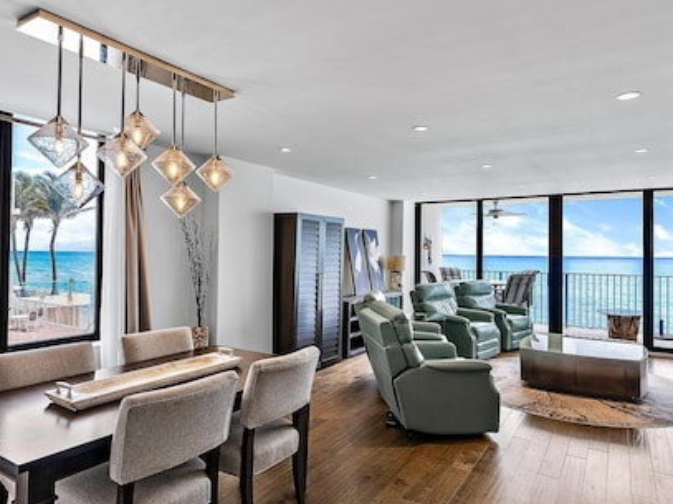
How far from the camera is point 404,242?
8.62 metres

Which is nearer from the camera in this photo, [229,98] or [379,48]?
[379,48]

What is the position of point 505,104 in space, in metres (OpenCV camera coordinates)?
(1.11, -0.96, 3.08)

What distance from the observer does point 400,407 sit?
12.3 feet

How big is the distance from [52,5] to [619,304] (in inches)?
345

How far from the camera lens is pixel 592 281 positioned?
8.18 m

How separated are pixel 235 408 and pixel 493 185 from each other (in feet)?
17.0

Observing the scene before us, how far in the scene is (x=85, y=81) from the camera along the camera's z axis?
2.84 m

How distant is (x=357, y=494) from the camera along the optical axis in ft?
9.39

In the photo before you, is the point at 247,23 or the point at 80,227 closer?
the point at 247,23

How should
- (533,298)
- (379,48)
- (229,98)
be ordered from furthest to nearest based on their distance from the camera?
(533,298) → (229,98) → (379,48)

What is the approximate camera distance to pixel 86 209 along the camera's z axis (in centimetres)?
413

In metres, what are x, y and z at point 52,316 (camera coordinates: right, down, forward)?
(-2.30, 0.53, 3.94)

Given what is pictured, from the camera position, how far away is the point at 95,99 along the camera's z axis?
3.19 m

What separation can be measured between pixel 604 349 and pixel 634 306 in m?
3.60

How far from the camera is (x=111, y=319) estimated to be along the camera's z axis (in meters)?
4.06

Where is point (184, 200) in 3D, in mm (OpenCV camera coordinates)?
(-927, -312, 2952)

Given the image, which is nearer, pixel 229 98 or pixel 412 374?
pixel 229 98

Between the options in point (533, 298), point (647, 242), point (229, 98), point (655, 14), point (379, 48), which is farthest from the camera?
point (533, 298)

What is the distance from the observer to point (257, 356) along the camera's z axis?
126 inches

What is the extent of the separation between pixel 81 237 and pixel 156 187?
0.77 meters

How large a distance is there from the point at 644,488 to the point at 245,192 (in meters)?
4.29

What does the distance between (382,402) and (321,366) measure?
4.79 feet
